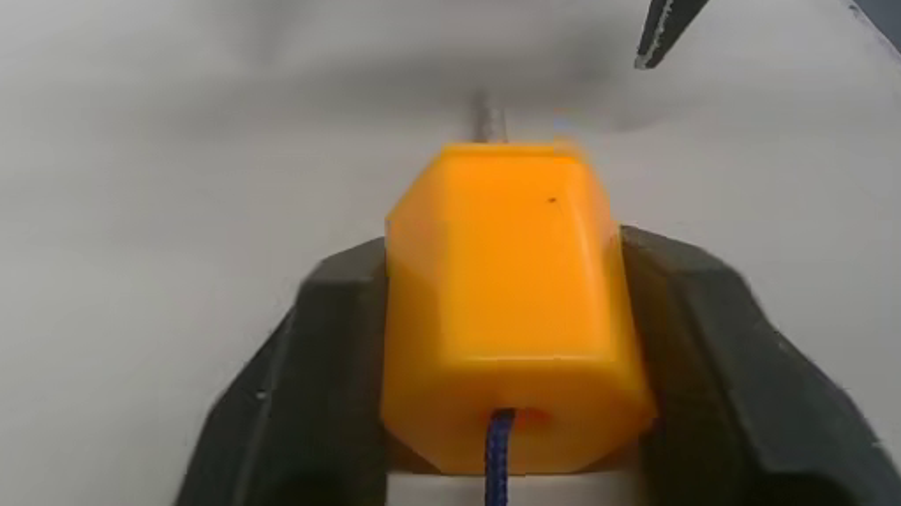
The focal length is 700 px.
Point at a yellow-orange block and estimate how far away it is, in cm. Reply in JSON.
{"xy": [508, 314], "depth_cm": 7.4}
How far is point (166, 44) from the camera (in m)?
0.147
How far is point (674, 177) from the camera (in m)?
0.119
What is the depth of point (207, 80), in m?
0.139
